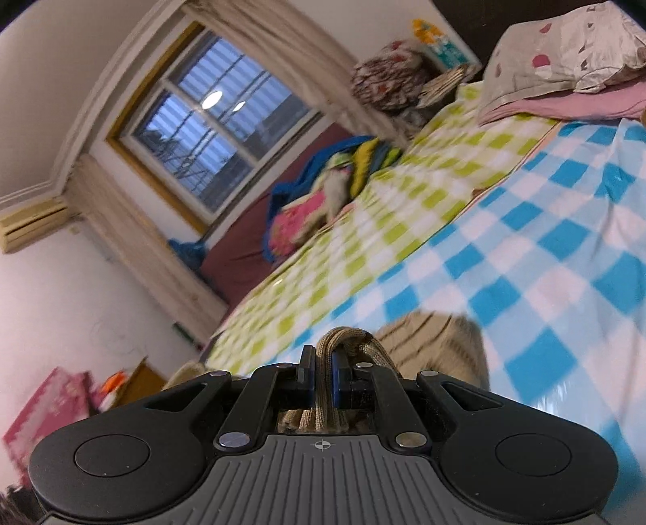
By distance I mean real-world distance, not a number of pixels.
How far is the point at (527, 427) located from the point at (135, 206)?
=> about 2.84 meters
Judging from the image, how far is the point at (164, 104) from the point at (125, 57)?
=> about 0.67 meters
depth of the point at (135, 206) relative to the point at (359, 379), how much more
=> about 2.13 meters
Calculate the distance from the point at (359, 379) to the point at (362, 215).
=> about 0.86 meters
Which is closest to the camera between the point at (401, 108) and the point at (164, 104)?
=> the point at (401, 108)
